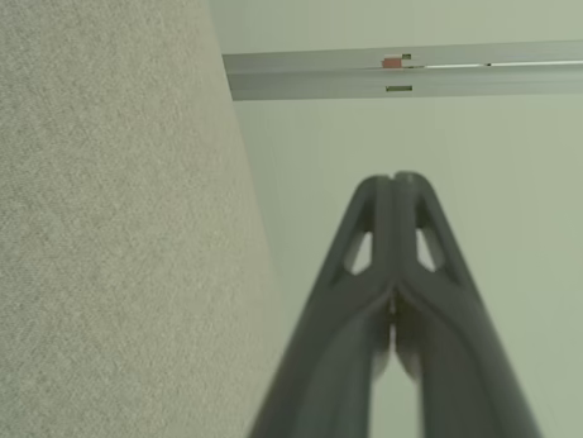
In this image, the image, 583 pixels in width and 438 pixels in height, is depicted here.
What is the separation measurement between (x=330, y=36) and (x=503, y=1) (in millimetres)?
207

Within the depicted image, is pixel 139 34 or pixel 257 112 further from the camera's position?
pixel 257 112

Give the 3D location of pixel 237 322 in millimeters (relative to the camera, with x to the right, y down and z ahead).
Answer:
(-39, 76, 479)

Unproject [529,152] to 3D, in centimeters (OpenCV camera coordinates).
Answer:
(30.9, -8.5, 76.8)

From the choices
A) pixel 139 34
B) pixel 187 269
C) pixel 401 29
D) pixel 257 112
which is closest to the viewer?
pixel 139 34

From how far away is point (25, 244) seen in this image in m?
0.241

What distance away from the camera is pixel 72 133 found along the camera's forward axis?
0.266 meters

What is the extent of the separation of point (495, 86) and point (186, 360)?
520 mm

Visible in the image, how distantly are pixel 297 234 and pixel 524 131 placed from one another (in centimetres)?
35.8

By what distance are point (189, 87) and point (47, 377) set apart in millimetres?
196

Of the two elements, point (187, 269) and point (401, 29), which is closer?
point (187, 269)

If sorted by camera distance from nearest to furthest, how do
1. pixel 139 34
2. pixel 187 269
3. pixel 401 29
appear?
pixel 139 34 → pixel 187 269 → pixel 401 29

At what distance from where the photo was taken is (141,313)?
12.95 inches

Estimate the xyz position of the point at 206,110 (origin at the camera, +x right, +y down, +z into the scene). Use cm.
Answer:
(-5.5, -7.3, 41.7)

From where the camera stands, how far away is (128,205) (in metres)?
0.312

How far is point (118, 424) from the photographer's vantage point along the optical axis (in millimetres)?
312

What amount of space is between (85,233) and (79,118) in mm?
49

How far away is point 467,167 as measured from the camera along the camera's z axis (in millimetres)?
798

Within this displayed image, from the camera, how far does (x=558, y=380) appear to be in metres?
1.006

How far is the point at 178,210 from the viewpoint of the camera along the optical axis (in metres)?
0.373

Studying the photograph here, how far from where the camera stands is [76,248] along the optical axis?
27.2cm

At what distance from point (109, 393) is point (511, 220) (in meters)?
0.665
